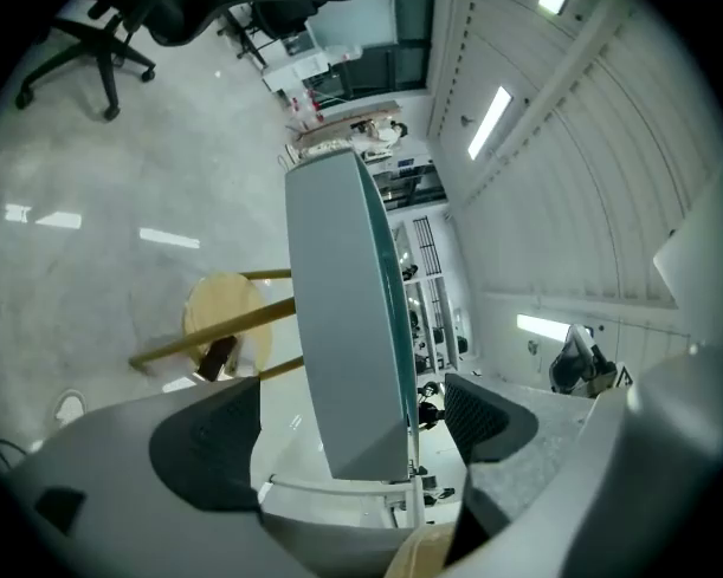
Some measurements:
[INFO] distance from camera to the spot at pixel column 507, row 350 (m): 2.94
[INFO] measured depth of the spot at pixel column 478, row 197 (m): 2.89
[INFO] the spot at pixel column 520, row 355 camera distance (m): 2.52
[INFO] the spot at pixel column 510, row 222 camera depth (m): 2.26
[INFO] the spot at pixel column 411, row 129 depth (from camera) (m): 3.32
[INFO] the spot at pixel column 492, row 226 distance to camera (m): 2.75
